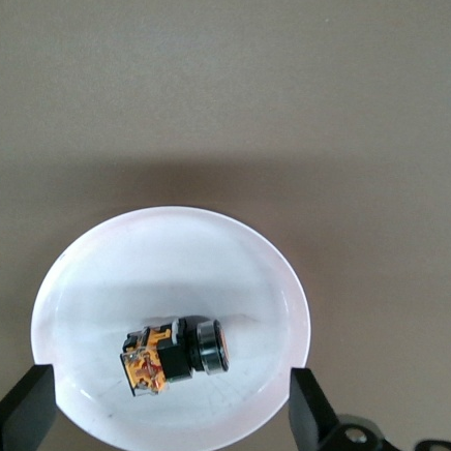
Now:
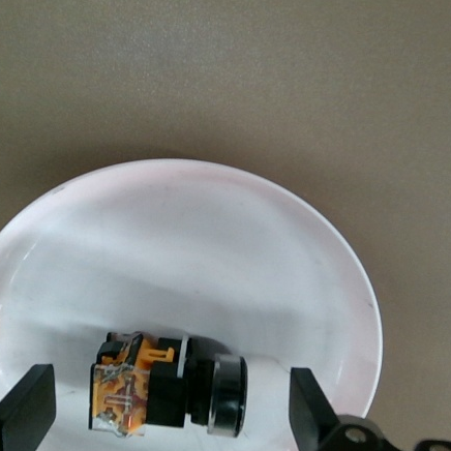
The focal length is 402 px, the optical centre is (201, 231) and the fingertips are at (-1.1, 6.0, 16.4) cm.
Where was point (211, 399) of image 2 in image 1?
[200, 352]
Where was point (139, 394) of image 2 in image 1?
[155, 363]
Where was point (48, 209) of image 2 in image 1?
[61, 270]
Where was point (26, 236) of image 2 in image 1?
[54, 290]
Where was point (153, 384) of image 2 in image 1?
[161, 354]
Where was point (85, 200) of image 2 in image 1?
[81, 256]
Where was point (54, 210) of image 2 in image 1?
[65, 269]
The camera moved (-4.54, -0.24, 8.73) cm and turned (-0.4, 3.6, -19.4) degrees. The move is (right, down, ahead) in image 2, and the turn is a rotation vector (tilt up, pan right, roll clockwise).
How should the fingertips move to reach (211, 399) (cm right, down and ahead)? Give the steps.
Match in image 1: (200, 352)
Lens distortion: small
With the camera's turn undone = (200, 352) rotated by (0.4, -3.6, 19.4) degrees = (135, 338)
Parallax in x = 135 − 211 = -76 px
Pixels from centre = 135 − 201 = -66 px
Depth = (focal length × move right − pixels from centre × move ahead) ÷ parallax = (402 × (-4.54) − (-66) × 8.73) ÷ (-76) = (-1825.08 − (-576.18)) ÷ (-76) = -1248.9 ÷ (-76) = 16.4 cm
Right of the camera = (x − centre x) × depth ÷ focal length = (211 − 201) × 16.4 ÷ 402 = 0.4 cm
Down from the camera = (y − centre y) × depth ÷ focal length = (399 − 231) × 16.4 ÷ 402 = 6.9 cm
From the fingertips = (right, down, depth) − fingertips = (0.4, 6.9, 16.4) − (-1.1, 6.0, 16.4) = (1.5, 0.9, 0.0) cm
If I closed now, would that point be between the fingertips? yes
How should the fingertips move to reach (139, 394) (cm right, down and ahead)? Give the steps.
Match in image 1: (155, 363)
Lens distortion: small
With the camera's turn undone = (155, 363) rotated by (0.4, -3.6, 19.4) degrees = (88, 334)
Parallax in y = 334 − 394 = -60 px
Pixels from centre = 334 − 231 = 103 px
Depth = (focal length × move down − pixels from centre × move ahead) ÷ parallax = (402 × (-0.24) − 103 × 8.73) ÷ (-60) = (-96.48 − 899.19) ÷ (-60) = -995.67 ÷ (-60) = 16.6 cm
Right of the camera = (x − centre x) × depth ÷ focal length = (139 − 201) × 16.6 ÷ 402 = -2.6 cm
Down from the camera = (y − centre y) × depth ÷ focal length = (394 − 231) × 16.6 ÷ 402 = 6.7 cm
From the fingertips = (right, down, depth) − fingertips = (-2.6, 6.7, 16.6) − (-1.1, 6.0, 16.4) = (-1.5, 0.7, 0.2) cm
If I closed now, would that point be between the fingertips? yes
